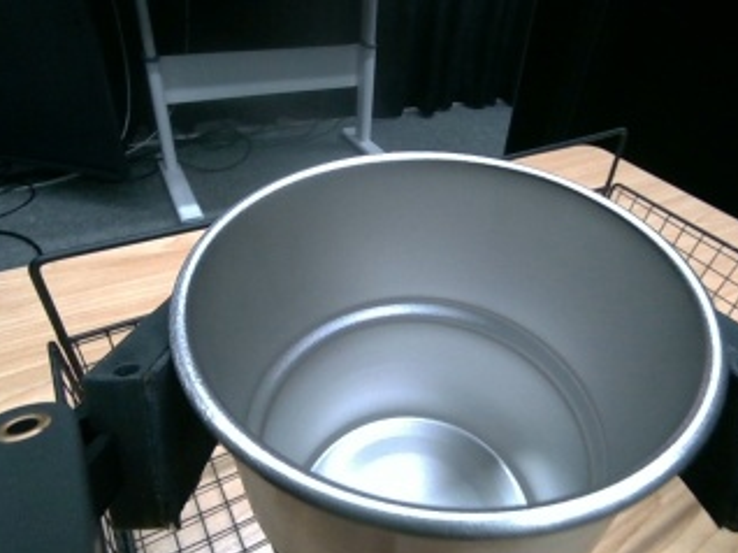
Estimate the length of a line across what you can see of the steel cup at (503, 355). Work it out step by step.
True size: about 6.5 cm
Endpoints: (175, 355), (722, 355)
Apparent size = 722 - 175 = 547 px
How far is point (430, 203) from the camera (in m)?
0.095
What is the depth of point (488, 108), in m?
2.468
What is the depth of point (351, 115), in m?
2.187
